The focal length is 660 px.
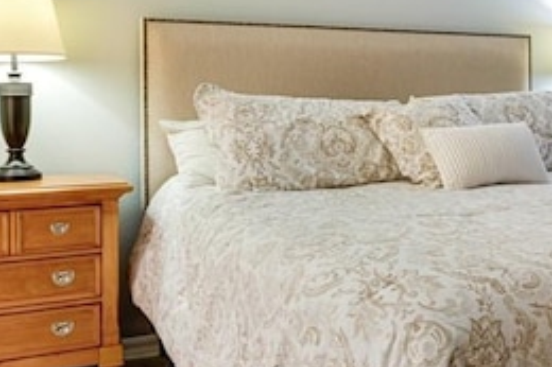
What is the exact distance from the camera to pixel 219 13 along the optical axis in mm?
3069

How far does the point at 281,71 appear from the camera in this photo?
10.1 ft

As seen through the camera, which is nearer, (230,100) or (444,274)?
(444,274)

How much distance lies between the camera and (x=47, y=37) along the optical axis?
2527 mm

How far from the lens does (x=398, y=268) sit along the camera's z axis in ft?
4.09

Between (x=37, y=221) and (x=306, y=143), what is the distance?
3.14 feet

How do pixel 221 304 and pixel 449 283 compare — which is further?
pixel 221 304

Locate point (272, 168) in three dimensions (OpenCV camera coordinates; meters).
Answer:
(0.00, -0.06, 2.40)

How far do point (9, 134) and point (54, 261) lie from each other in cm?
52

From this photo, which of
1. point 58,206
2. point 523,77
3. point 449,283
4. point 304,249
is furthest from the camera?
point 523,77

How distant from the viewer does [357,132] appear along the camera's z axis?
2.59m

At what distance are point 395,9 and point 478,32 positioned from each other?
53cm

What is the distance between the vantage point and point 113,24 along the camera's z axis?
9.63ft

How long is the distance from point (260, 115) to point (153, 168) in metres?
0.66

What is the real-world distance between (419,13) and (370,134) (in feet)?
3.71

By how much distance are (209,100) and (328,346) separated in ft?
5.14

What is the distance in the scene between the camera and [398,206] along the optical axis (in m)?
1.93

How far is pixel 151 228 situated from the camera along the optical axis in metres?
2.71

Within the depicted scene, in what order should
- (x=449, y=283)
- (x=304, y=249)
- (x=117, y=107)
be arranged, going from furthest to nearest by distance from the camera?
(x=117, y=107) → (x=304, y=249) → (x=449, y=283)

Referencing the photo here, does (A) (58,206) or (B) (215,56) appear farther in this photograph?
(B) (215,56)

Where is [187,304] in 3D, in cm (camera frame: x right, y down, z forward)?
(-24, 34, 207)

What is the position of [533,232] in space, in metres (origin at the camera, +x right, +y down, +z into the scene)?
(0.59, 0.11, 1.48)

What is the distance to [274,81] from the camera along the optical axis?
307cm
